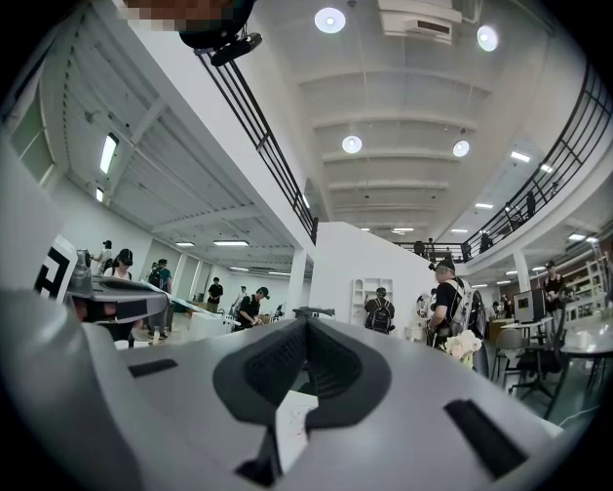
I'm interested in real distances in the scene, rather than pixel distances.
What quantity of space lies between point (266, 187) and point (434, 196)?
8.112 meters

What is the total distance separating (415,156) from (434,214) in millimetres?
4354

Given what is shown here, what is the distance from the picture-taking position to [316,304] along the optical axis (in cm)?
390.2

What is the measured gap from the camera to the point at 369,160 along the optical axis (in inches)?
208.90

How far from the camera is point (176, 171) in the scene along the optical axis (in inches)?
71.94

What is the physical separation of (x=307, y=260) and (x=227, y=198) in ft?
8.804

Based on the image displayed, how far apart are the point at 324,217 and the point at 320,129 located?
3807mm

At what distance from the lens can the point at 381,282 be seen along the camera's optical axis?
11.715ft

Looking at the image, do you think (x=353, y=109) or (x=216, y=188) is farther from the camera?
(x=353, y=109)

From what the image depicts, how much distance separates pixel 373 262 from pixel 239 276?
6605 millimetres

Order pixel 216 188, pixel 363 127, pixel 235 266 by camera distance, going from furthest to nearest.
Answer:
1. pixel 235 266
2. pixel 363 127
3. pixel 216 188

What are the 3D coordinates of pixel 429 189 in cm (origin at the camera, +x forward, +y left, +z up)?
(564.4, -592.9, 268.1)

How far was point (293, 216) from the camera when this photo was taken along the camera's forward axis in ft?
10.062

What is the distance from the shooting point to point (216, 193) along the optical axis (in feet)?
7.695

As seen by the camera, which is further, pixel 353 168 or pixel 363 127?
pixel 353 168

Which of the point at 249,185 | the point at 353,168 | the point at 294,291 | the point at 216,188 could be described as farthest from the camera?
the point at 353,168

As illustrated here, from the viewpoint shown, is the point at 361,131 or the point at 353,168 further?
the point at 353,168

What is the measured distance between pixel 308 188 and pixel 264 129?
11.077ft

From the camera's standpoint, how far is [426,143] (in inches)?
156.77

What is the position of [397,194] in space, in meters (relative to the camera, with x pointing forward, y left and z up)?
(6.427, -4.495, 2.514)

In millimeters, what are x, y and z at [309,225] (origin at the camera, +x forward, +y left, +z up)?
(4681, -95, 656)

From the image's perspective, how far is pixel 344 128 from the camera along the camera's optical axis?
428.5 cm

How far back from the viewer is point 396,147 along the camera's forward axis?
454.4 centimetres
